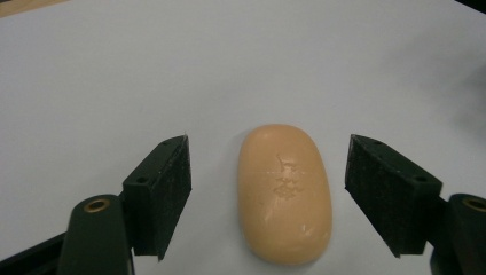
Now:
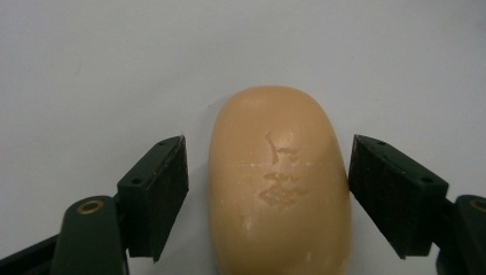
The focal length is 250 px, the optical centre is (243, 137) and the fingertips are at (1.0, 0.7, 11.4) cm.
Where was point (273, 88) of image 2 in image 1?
[279, 125]
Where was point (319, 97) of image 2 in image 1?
[310, 133]
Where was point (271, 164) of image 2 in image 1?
[280, 172]
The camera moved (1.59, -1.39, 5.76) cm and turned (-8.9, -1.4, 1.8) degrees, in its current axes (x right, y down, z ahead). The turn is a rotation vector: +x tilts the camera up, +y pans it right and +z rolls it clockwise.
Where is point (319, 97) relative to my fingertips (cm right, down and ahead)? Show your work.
Same point in image 1: (310, 133)
Lens distortion: small
Without the rotation = (310, 133) rotated by (8.9, 1.4, -1.8) degrees = (317, 91)
Parallax in y = 91 - 97 = -6 px, too small to triangulate
Depth by eye ≈ 14.0 cm
Right of the camera = (x - centre x) × depth / focal length = (319 - 243) × 14.0 / 250 = 4.3 cm
Down from the camera = (y - centre y) × depth / focal length = (97 - 137) × 14.0 / 250 = -2.2 cm
From the fingertips = (right, down, depth) - fingertips = (4.3, -2.2, 14.0) - (1.0, 0.7, 11.4) = (3.3, -2.9, 2.6) cm
Between the fingers? no
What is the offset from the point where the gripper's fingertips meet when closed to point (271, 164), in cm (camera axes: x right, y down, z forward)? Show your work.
Same point in image 1: (280, 172)
Lens distortion: small
Without the rotation = (280, 172) rotated by (8.9, 1.4, -1.8) degrees = (286, 132)
Parallax in y = 132 - 164 = -32 px
Pixels from centre = 132 - 137 = -5 px
Depth = (focal length × move down - pixels from centre × move ahead) / parallax = (250 × (-1.39) - (-5) × 5.76) / (-32) = (-347.5 - (-28.8)) / (-32) = -318.7 / (-32) = 10.0 cm
Right of the camera = (x - centre x) × depth / focal length = (271 - 243) × 10.0 / 250 = 1.1 cm
Down from the camera = (y - centre y) × depth / focal length = (164 - 137) × 10.0 / 250 = 1.1 cm
From the fingertips = (right, down, depth) - fingertips = (1.1, 1.1, 10.0) - (1.0, 0.7, 11.4) = (0.1, 0.4, -1.4) cm
Between the fingers? yes
